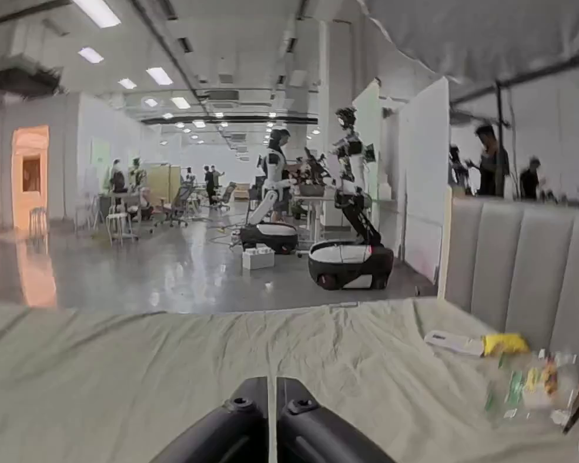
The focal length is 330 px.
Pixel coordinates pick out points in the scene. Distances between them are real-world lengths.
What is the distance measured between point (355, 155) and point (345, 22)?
461.7 centimetres

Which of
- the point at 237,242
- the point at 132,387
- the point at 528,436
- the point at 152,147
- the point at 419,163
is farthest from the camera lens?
the point at 152,147

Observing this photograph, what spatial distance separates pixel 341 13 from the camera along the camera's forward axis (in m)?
5.44

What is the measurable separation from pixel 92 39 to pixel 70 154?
2.61 m

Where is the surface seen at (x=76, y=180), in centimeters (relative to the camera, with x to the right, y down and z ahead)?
(-435.7, -108.6, 590.2)

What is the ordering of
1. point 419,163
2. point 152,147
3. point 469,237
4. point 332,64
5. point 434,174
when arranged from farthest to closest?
1. point 152,147
2. point 332,64
3. point 419,163
4. point 434,174
5. point 469,237

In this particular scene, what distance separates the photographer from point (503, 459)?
0.34 m

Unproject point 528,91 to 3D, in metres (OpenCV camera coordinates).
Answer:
(5.509, -3.206, 5.977)

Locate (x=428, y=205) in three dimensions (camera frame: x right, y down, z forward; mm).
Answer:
(1251, -233, 2849)

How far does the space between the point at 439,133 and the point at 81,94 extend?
6873mm

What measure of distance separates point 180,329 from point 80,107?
7.03 meters

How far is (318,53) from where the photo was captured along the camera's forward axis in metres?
6.52

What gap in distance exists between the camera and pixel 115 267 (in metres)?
3.51

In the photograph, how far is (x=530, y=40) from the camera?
778 mm

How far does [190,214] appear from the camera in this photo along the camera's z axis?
258.75 inches

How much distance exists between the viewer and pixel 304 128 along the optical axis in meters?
7.12

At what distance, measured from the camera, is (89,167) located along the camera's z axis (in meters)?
6.26

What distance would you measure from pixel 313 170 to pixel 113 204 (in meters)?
4.21

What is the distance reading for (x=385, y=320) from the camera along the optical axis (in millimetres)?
902

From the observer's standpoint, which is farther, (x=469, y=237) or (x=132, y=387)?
(x=469, y=237)

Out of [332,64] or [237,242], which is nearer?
[237,242]

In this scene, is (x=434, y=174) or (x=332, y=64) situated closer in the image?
(x=434, y=174)

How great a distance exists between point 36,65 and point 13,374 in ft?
23.73
